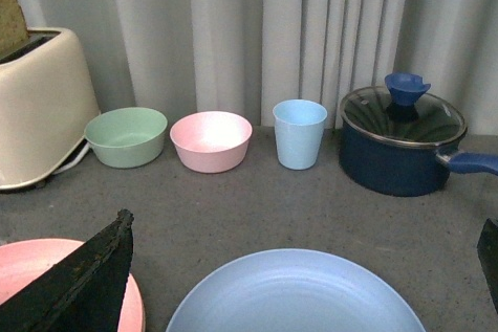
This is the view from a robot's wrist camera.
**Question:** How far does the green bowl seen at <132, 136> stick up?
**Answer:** 1.6 inches

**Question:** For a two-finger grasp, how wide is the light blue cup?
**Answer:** 2.6 inches

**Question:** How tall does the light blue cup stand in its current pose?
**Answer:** 3.1 inches

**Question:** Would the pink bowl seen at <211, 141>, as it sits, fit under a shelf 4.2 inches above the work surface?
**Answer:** Yes

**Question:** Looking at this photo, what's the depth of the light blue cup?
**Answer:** 24.7 inches

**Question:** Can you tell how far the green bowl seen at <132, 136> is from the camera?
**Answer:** 25.9 inches

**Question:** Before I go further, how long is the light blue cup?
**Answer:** 4.1 inches

